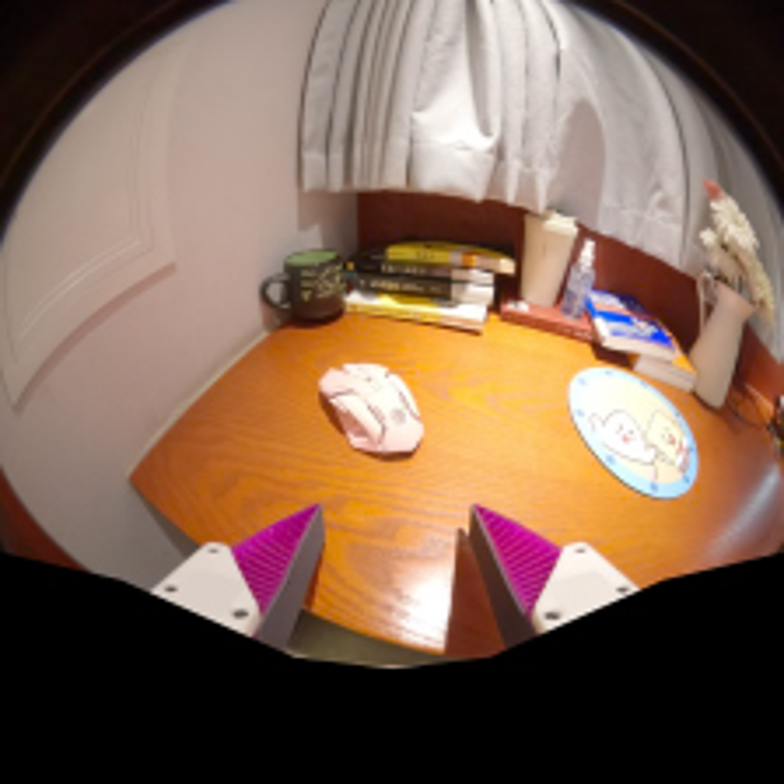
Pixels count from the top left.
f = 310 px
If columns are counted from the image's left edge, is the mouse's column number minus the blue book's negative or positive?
negative
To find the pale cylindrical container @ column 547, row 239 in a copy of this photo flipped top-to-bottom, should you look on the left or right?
right
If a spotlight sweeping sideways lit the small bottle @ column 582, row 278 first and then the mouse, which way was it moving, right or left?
left
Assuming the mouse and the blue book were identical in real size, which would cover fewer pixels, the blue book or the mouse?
the blue book
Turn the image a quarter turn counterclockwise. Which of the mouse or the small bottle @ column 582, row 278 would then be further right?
the mouse
